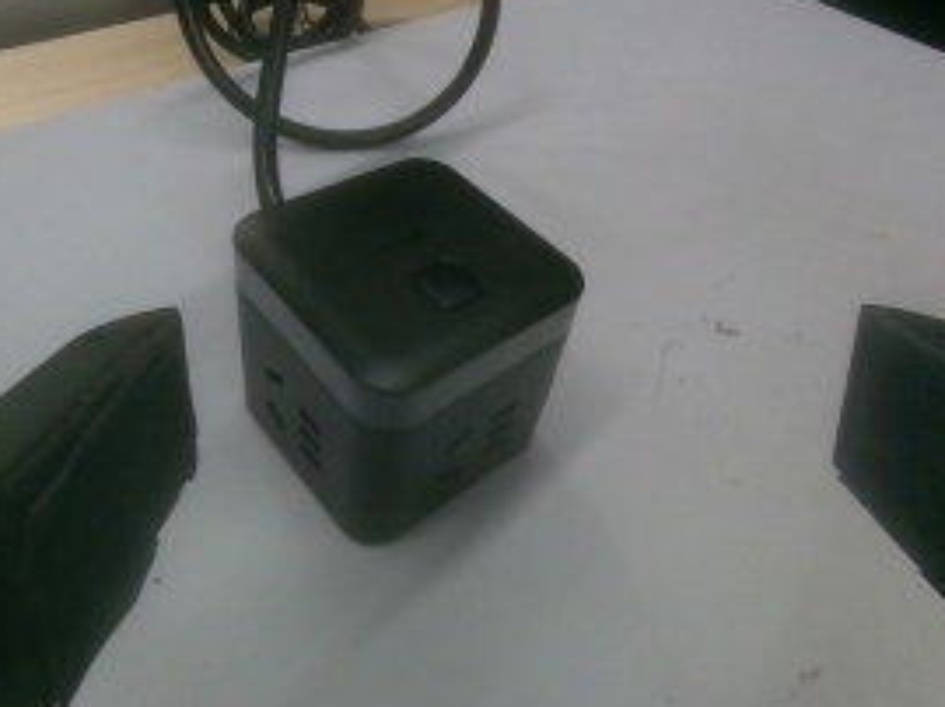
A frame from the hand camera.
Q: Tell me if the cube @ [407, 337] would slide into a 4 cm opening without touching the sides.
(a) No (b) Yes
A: a
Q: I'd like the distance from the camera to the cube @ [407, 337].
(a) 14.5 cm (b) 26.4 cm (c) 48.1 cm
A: a
